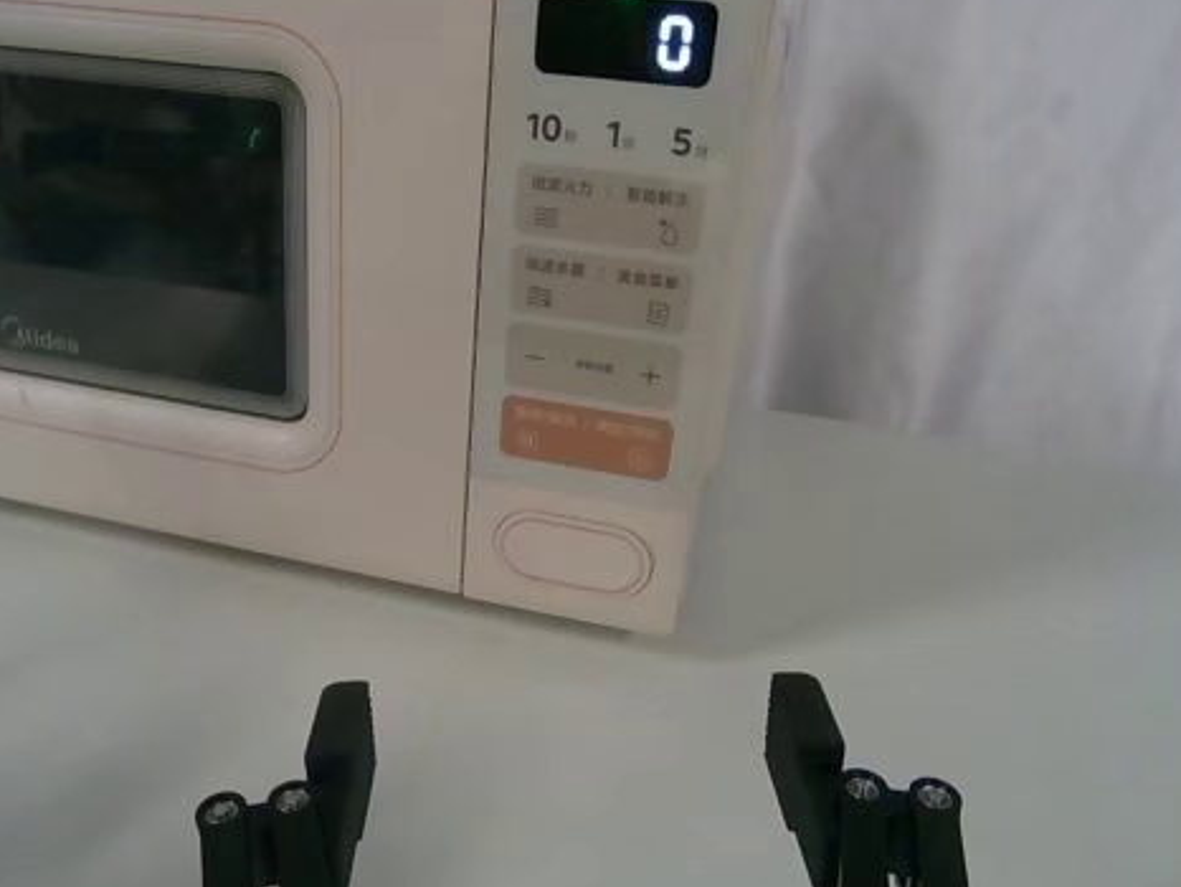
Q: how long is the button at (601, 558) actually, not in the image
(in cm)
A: roughly 5.6 cm
